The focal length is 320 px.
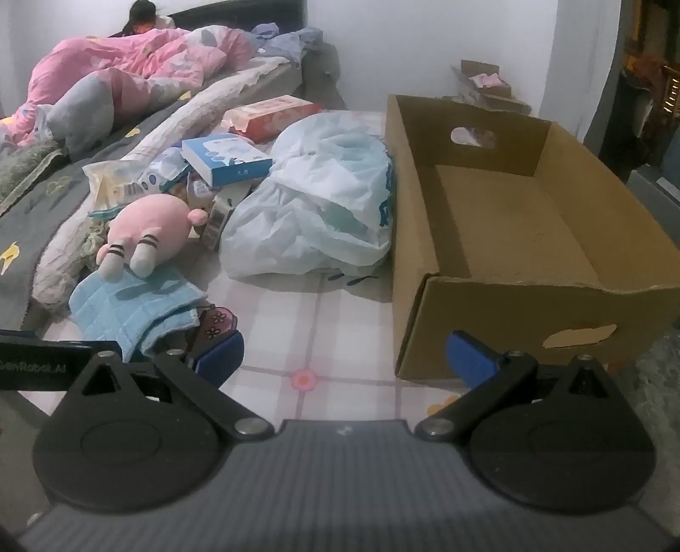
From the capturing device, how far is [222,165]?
10.98 inches

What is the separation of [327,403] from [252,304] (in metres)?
0.12

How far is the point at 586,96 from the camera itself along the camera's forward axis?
1103mm

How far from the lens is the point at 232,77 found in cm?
91.7

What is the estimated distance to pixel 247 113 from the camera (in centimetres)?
55.2

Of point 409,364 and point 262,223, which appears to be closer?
point 409,364

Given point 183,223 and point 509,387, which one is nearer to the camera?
point 509,387

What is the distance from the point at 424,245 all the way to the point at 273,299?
17.3 centimetres

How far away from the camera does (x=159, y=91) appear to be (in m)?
0.66

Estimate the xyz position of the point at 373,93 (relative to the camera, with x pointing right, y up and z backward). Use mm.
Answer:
(175, 1088, -1847)

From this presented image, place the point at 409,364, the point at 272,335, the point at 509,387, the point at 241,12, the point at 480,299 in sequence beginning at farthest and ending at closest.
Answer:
the point at 241,12 → the point at 272,335 → the point at 409,364 → the point at 480,299 → the point at 509,387

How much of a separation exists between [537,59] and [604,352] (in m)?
1.70

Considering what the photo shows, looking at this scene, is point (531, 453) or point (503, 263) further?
point (503, 263)

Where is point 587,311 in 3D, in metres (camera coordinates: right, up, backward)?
(0.157, -0.033, -0.161)

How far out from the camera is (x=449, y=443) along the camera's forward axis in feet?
0.17

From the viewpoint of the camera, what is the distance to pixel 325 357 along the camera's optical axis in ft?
0.81

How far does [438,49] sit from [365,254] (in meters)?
1.95

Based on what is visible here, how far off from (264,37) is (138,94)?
3.920 ft

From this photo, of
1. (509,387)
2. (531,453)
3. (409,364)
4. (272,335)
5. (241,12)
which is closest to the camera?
(531,453)

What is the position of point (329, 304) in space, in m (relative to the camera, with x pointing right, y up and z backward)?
(-0.015, -0.039, -0.286)

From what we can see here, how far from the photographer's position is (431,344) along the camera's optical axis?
18.7 centimetres

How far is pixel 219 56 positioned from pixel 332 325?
1.09 metres

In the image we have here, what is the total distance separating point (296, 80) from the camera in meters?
1.49
